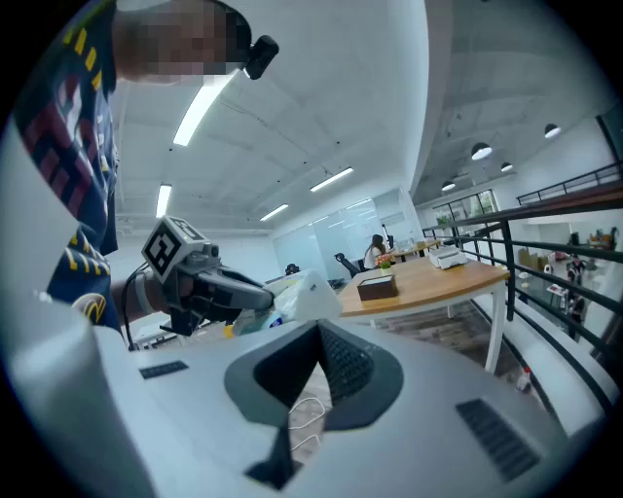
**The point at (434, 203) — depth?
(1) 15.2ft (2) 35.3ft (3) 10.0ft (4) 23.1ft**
(1) 15.2ft

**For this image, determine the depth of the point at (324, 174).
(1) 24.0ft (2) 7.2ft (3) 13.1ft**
(3) 13.1ft

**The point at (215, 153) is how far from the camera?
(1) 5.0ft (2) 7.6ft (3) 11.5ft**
(2) 7.6ft

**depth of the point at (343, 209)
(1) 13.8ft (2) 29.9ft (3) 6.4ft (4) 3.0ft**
(1) 13.8ft

